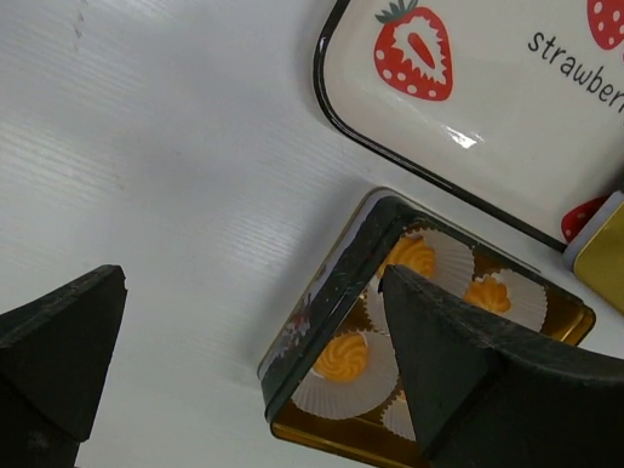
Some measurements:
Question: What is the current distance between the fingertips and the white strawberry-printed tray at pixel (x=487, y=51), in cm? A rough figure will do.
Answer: 22 centimeters

